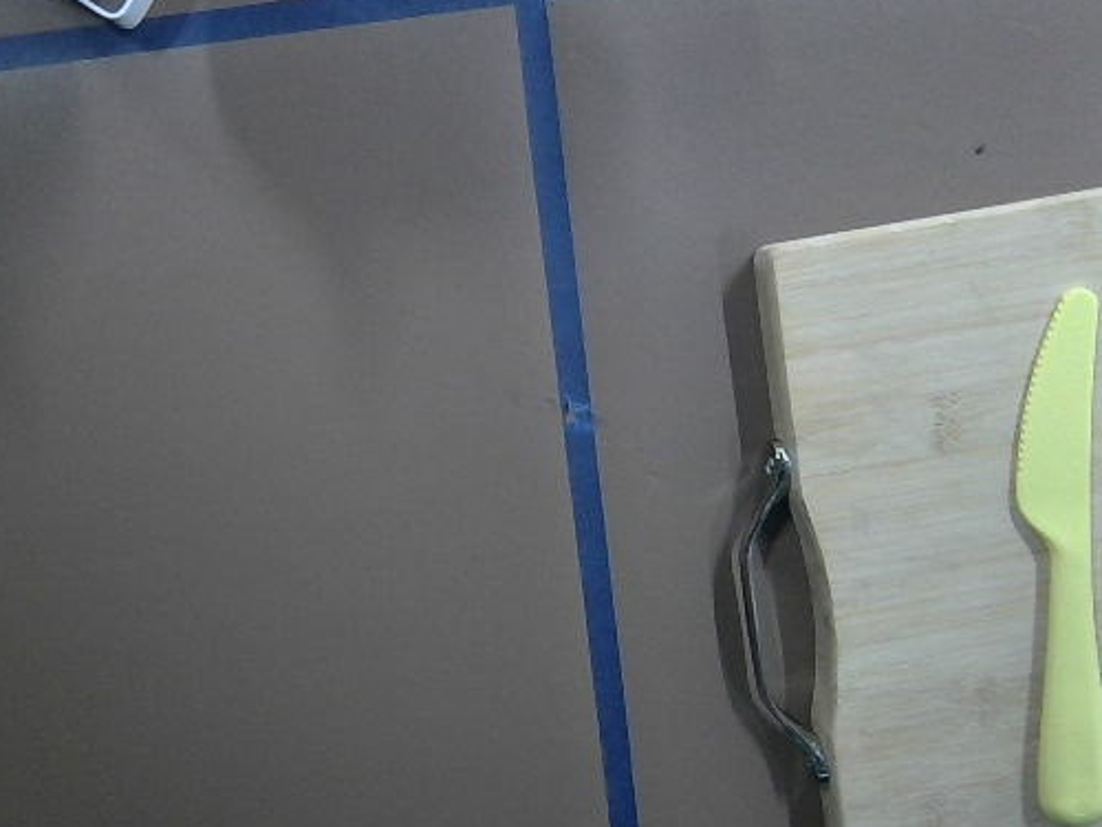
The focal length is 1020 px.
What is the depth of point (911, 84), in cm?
31.8
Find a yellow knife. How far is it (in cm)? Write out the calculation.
Location: (1056, 420)
Edges: (1053, 314), (1067, 824)
Span in pixels = sqrt((1067 - 1053)^2 + (824 - 314)^2) = 510 px
True span: about 16.3 cm
Distance = focal length * true span / span in pixels = 1020 * 16.3 / 510 = 32.6 cm
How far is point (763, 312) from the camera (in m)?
0.317
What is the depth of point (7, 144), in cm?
31.3
